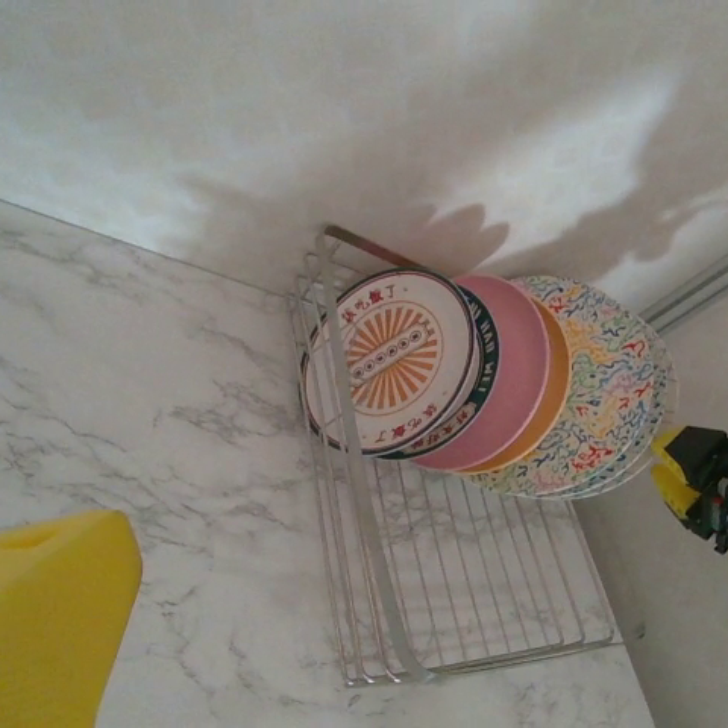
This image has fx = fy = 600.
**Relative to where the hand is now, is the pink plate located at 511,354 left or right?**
right

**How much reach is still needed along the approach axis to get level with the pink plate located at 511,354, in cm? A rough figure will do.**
around 39 centimeters

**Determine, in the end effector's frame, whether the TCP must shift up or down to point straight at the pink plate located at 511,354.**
down

